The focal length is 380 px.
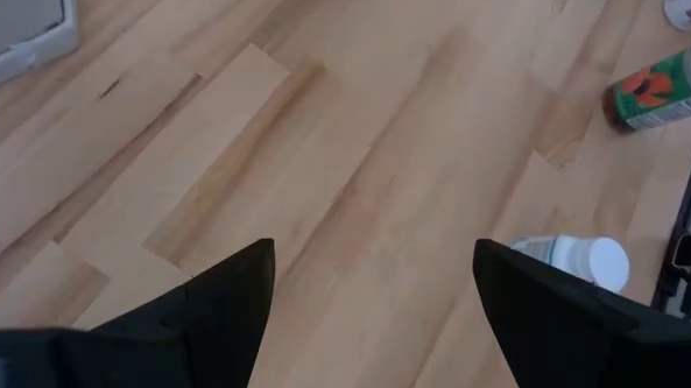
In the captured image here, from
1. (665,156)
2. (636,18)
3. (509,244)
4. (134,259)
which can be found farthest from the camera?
(636,18)

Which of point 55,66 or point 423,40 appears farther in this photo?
point 423,40

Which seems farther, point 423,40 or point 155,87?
point 423,40

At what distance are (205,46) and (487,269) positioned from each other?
28.8 cm

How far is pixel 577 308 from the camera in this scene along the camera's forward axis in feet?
0.22

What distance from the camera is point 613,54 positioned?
45.0 centimetres

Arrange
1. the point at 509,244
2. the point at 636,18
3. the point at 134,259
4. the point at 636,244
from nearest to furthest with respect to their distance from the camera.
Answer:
the point at 134,259, the point at 509,244, the point at 636,244, the point at 636,18

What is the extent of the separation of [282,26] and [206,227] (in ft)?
0.60

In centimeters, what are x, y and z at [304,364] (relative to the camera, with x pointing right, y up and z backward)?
(-3.0, -12.7, -28.0)

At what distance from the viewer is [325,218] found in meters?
0.30

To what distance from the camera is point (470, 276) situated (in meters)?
0.34

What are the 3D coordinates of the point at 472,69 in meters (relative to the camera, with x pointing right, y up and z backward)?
(0.128, 0.126, -0.380)

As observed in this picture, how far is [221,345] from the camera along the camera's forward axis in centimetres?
7.0

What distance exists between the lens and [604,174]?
0.41 metres

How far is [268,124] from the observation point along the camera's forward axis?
30.6cm

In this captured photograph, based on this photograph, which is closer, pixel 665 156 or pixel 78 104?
pixel 78 104

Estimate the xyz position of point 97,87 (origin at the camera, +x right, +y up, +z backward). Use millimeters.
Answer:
(-181, 77, -272)

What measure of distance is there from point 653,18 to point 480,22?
27.8 cm

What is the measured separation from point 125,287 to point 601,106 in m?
0.50

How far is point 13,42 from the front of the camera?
9.33 inches

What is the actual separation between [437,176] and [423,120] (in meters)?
0.05

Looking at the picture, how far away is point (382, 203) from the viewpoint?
323 mm
